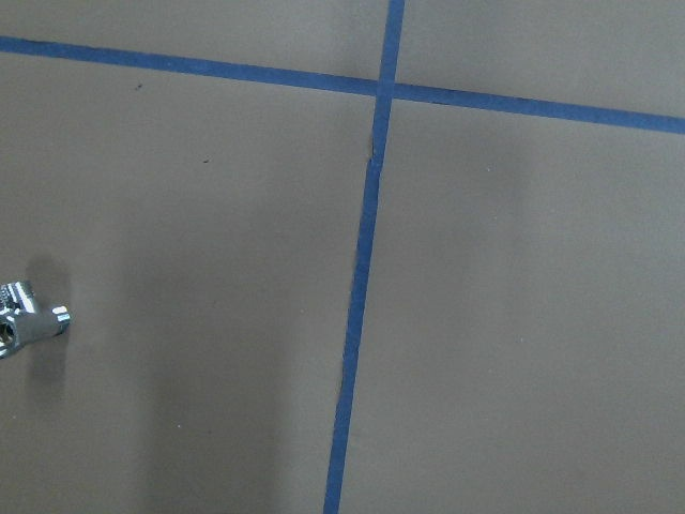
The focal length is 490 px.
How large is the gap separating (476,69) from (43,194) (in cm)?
29.3

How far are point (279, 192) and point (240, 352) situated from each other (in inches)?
4.24

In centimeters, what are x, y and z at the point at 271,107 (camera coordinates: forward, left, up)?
(32.0, 4.7, 9.5)

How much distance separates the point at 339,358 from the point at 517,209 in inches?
5.90

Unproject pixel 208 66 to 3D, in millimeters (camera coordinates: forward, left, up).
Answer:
(320, 88, 122)

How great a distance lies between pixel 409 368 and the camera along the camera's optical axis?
32.1 centimetres

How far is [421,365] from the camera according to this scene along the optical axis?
321 millimetres

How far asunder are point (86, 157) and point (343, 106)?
0.559 ft

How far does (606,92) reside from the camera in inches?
12.47

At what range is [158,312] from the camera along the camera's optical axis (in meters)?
0.323

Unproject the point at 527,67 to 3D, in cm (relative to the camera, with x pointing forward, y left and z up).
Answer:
(31.7, -11.7, 12.0)

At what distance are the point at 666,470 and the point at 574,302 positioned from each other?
0.126 meters

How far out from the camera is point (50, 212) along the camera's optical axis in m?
0.323

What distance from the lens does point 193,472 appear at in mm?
324

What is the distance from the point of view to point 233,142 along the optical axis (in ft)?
1.051

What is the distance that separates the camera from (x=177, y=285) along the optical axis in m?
0.323

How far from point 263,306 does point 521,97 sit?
8.41 inches

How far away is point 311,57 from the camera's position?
31.9 centimetres
